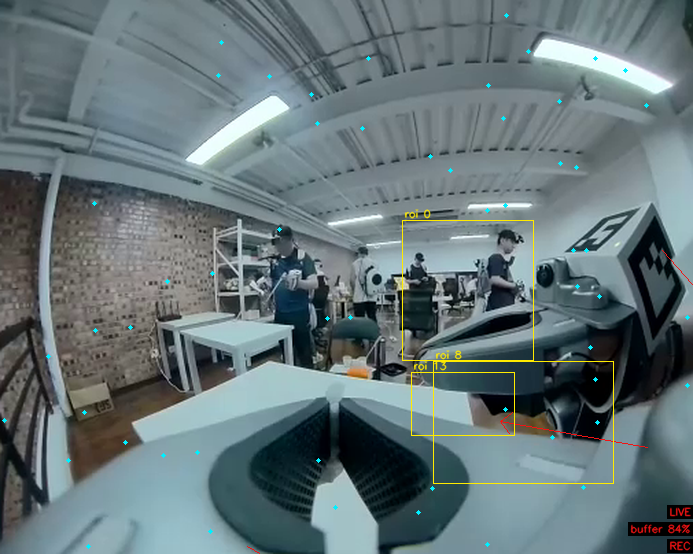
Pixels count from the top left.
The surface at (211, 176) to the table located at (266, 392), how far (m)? about 2.96 meters
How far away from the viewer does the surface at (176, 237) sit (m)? about 2.27 meters
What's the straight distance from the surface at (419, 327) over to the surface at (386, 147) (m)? about 2.70 meters
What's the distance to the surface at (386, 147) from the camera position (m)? about 2.90 meters
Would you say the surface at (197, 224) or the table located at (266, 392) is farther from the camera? the surface at (197, 224)
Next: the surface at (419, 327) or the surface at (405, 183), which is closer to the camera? the surface at (419, 327)
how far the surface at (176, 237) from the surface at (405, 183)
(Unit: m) about 4.24 meters
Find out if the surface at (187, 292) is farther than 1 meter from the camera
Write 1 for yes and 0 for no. 1
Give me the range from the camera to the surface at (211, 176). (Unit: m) about 2.39 meters
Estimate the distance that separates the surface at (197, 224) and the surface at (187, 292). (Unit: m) about 1.00 meters
